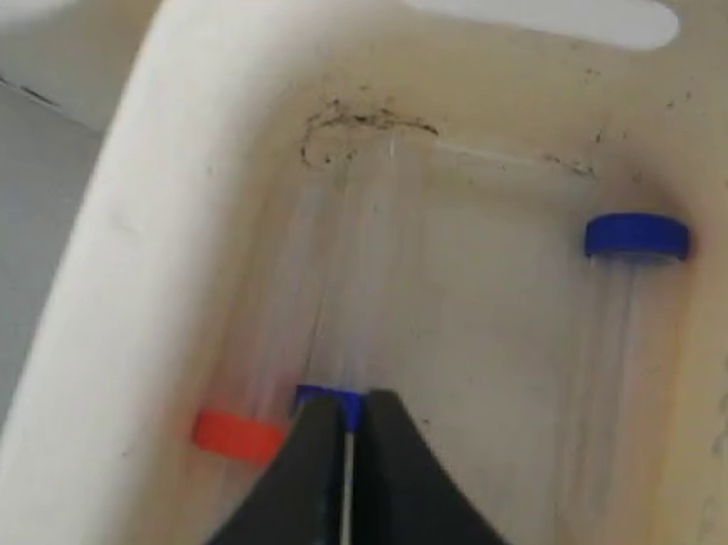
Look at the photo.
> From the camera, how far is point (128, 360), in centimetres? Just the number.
24.1
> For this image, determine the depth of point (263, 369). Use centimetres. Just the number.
31.5
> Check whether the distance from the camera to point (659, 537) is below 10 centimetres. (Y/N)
N
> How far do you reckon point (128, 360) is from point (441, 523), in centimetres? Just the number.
17.6
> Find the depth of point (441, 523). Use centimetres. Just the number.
8.3
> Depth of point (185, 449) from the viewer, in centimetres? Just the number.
29.8
